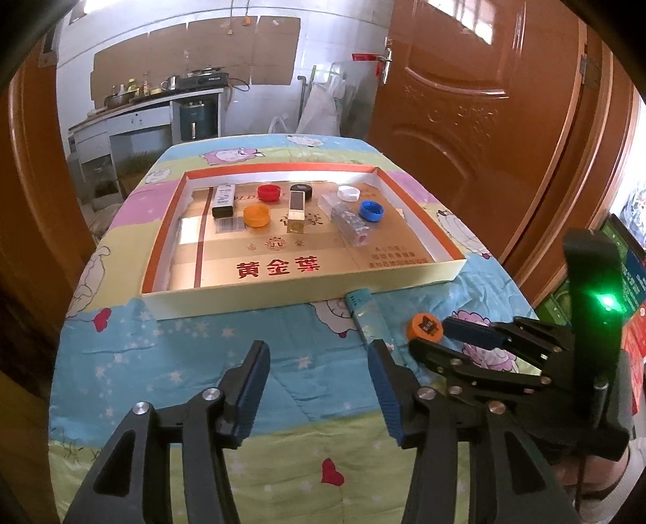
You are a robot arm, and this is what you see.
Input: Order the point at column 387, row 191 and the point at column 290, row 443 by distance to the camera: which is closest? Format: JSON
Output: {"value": "point at column 290, row 443"}
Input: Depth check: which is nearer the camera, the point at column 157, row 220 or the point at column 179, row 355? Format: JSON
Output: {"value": "point at column 179, row 355"}
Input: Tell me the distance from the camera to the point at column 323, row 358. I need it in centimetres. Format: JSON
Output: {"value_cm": 17.3}
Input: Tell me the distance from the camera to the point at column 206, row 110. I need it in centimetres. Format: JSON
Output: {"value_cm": 122.6}
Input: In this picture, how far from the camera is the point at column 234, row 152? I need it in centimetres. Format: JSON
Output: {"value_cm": 44.3}
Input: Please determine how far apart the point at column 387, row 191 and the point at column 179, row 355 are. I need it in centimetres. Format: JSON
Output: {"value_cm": 33.9}
